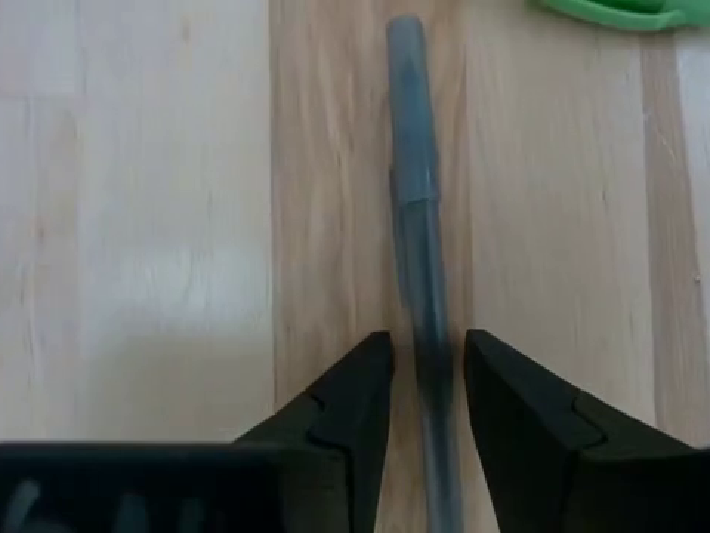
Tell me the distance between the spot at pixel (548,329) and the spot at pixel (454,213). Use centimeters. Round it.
3
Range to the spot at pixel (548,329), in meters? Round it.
0.10
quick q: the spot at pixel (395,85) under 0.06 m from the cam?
no
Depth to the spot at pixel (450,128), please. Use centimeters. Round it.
10
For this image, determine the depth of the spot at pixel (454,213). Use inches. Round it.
4
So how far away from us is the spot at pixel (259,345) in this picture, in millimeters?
99
